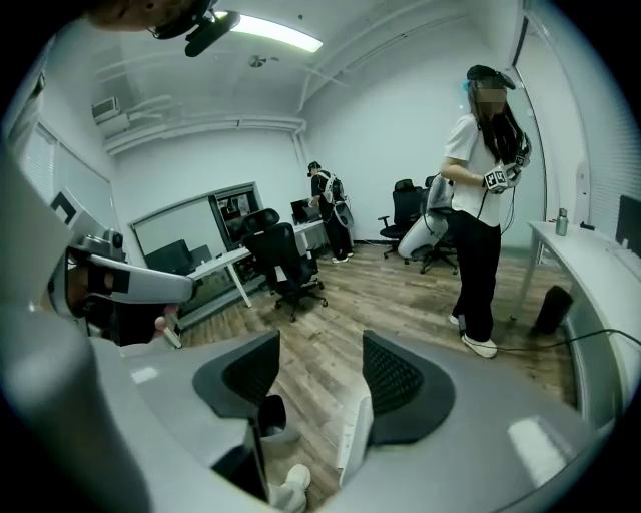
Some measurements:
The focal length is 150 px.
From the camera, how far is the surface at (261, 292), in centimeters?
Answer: ~240.1 centimeters
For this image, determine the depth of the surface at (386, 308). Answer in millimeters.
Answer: ~1360 millimeters
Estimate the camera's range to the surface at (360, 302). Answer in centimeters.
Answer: ~155.7 centimeters
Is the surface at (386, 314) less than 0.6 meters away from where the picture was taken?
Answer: No
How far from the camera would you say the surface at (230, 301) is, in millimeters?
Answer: ~2343 millimeters
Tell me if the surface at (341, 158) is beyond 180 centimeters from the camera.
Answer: Yes
